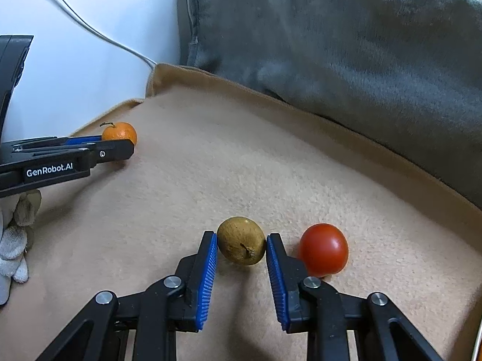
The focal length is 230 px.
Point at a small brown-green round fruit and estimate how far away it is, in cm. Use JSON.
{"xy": [241, 240], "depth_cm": 11.6}
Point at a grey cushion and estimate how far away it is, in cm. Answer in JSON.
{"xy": [366, 42], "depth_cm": 12.8}
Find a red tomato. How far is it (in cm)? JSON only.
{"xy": [324, 250], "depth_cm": 11.7}
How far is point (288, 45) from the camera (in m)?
0.187
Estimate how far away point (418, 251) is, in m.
0.125
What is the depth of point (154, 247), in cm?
14.9
